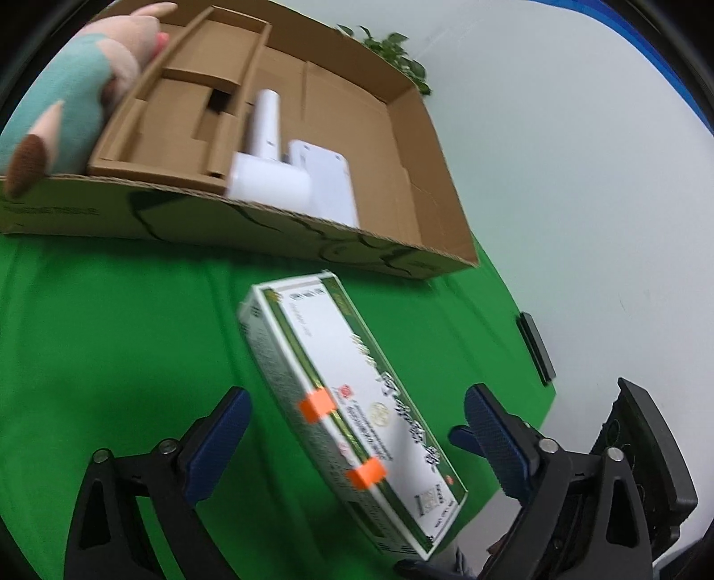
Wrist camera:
How much distance separates the camera from pixel (404,85)? I need it in m. No need to be exact. Just the number. 0.40
Pixel (295,476) — depth? I need it in m. No need to be exact. Just the number. 0.14
Can you estimate how far pixel (548,393) is from pixel (150,195)? I need it in m. No need to be exact. Just the number. 0.74
Pixel (461,106) and pixel (548,393): which one is nearer to the camera? pixel (548,393)
